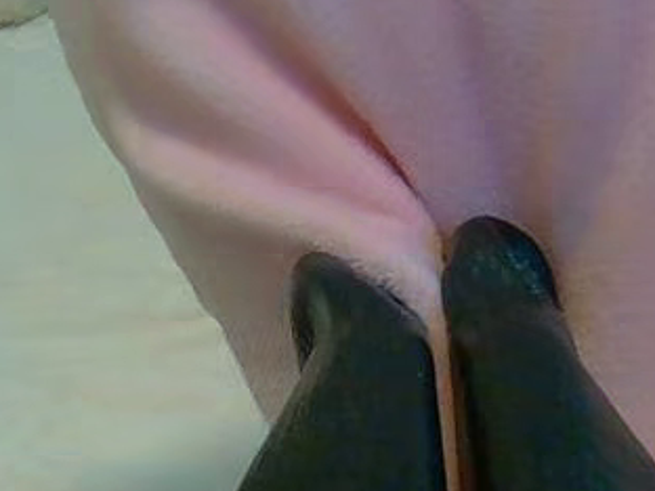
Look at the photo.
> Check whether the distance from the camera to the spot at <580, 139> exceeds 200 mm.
nope
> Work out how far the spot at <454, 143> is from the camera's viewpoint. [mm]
102 mm
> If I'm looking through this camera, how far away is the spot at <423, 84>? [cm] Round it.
10 cm
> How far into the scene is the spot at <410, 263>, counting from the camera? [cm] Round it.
9 cm
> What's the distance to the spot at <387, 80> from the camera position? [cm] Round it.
10 cm
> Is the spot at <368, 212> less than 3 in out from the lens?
nope
